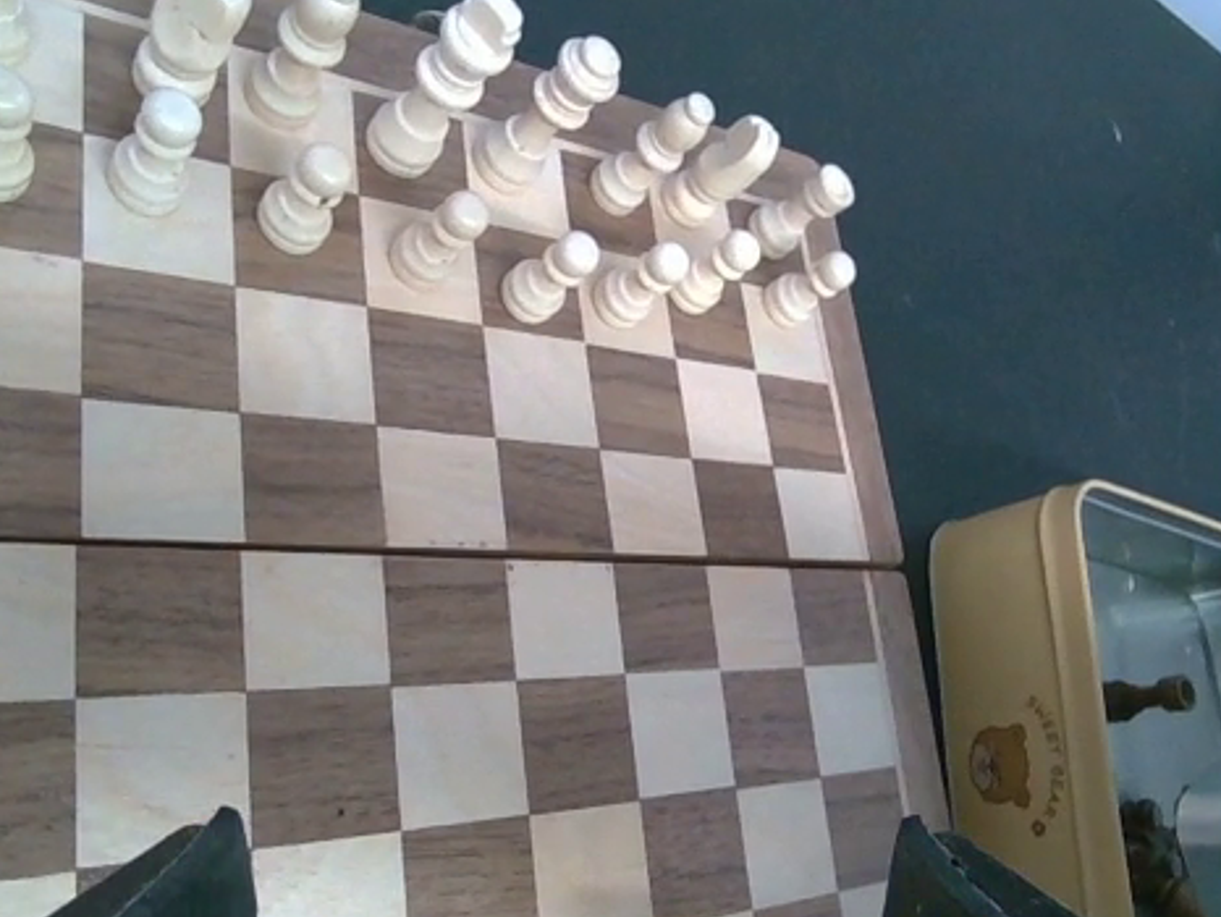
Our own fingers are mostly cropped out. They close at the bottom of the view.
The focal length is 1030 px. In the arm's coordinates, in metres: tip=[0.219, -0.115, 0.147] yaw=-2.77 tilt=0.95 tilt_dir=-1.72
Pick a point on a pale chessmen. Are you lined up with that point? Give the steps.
Pale chessmen: at (286, 82)
Where the gripper would land, going straight down: (214, 882)
Offset right in the image ≈ -0.008 m (measured parallel to the ground, though from here the point appears right of the landing spot)
Offset up in the image ≈ 0.170 m
Image right, in the arm's axes = (cos(yaw), sin(yaw)) = (cos(-2.77), sin(-2.77)) = (-0.932, -0.363)
Image up, in the arm's axes = (-sin(yaw), cos(yaw)) = (0.363, -0.932)
Move = offset right × image right + offset up × image up = -0.008 × (-0.932, -0.363) + 0.170 × (0.363, -0.932) = (0.069, -0.156) m
Goal = tip + move = (0.219, -0.115) + (0.069, -0.156) = (0.288, -0.271) m
Length of the move = √(0.069² + (-0.156)²) = 0.171 m
Lined up (within 0.02 m)? 0.171 ≥ 0.02, so no
